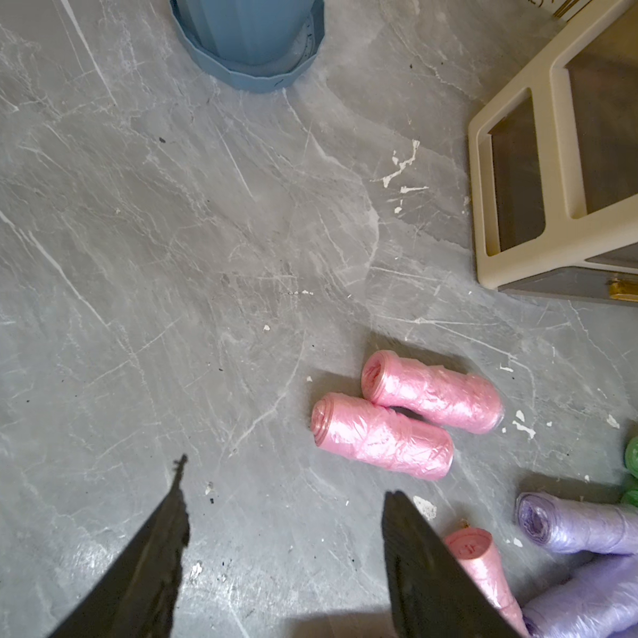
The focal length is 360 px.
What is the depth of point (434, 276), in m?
0.317
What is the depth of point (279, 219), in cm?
29.5
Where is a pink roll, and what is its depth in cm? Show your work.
Position in the image: (360, 430)
Endpoints: (311, 415), (452, 457)
Size in pixels = √((452 - 311)² + (457 - 415)²) = 147 px
Actual size ≈ 10.4 cm
Depth = focal length · actual size / size in pixels = 360 · 10.4 / 147 = 25.5 cm
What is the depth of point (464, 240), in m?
0.331
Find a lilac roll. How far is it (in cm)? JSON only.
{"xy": [566, 526], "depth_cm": 26.5}
